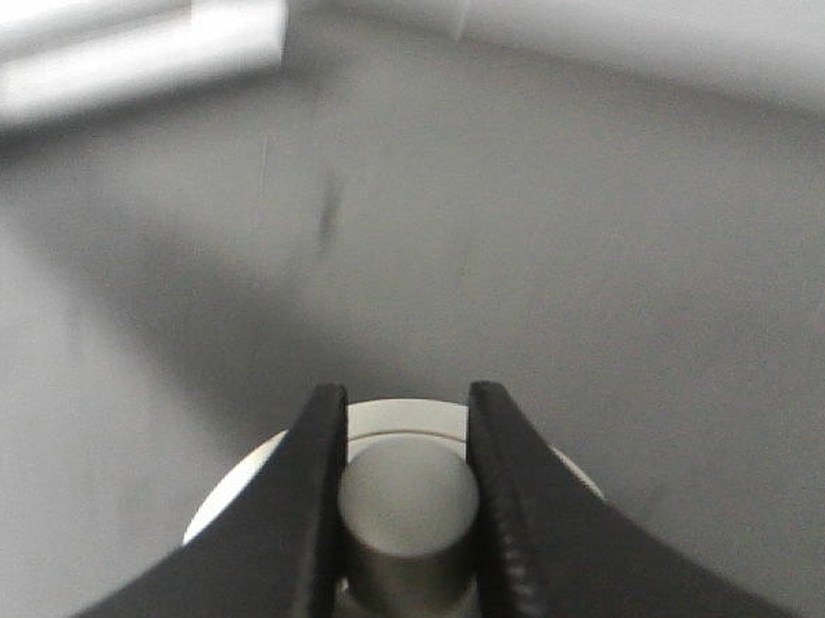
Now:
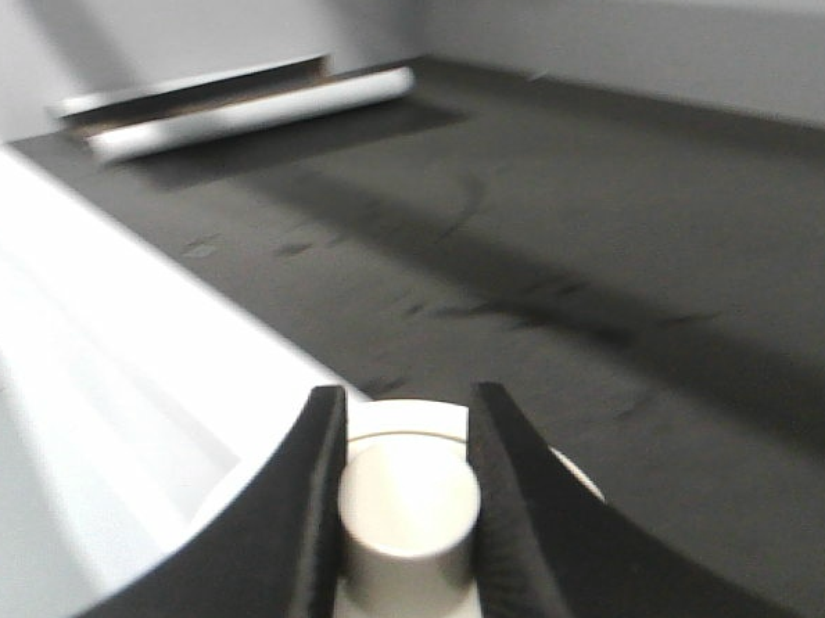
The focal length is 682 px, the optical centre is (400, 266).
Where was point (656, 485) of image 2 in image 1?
out of view
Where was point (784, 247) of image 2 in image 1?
[758, 363]
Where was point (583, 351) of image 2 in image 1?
out of view
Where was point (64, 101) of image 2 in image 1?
out of view
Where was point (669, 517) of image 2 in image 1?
out of view
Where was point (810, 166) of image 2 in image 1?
[789, 200]
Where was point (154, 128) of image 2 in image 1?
out of view
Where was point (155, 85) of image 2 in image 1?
out of view
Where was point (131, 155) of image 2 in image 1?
out of view
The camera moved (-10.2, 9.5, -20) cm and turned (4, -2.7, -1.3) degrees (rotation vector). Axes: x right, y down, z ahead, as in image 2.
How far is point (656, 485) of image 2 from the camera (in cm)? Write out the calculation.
Match in image 1: out of view, so can't triangulate
Depth ≈ 33.0 cm
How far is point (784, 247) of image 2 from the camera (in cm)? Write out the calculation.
Match in image 1: (758, 363)
Lens distortion: small
With the camera's turn undone = (758, 363) rotated by (-4, 2.7, 1.3) degrees = (802, 424)
Disparity in y = 424 − 247 = 177 px
Pixels from centre = 424 − 266 = 158 px
Depth = (focal length × move down − pixels from centre × move ahead) ÷ disparity = (682 × 9.5 − 158 × (-20)) ÷ 177 = (6479 − (-3160)) ÷ 177 = 9639 ÷ 177 = 54.5 cm
